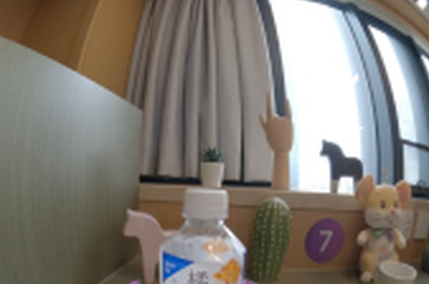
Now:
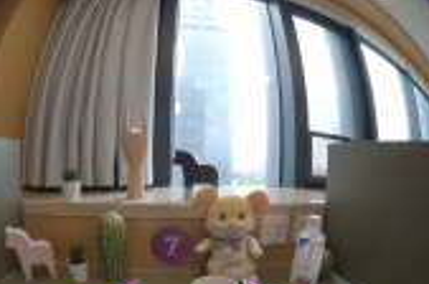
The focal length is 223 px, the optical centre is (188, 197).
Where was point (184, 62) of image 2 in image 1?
[287, 62]
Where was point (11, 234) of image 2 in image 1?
[134, 218]
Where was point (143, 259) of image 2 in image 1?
[293, 257]
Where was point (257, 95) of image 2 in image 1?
[355, 100]
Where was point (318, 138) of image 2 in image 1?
[407, 146]
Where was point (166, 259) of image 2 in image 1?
[316, 257]
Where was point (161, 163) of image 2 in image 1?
hidden
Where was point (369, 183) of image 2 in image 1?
out of view
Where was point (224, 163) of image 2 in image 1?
hidden
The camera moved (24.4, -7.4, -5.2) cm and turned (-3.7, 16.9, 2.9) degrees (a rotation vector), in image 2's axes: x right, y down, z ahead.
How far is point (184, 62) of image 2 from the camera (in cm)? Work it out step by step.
Match in image 1: (287, 62)
Lens distortion: too large to triangulate
Depth ≈ 113.0 cm
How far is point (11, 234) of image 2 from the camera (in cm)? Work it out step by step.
Match in image 1: (134, 218)
Lens distortion: too large to triangulate
Depth ≈ 43.6 cm
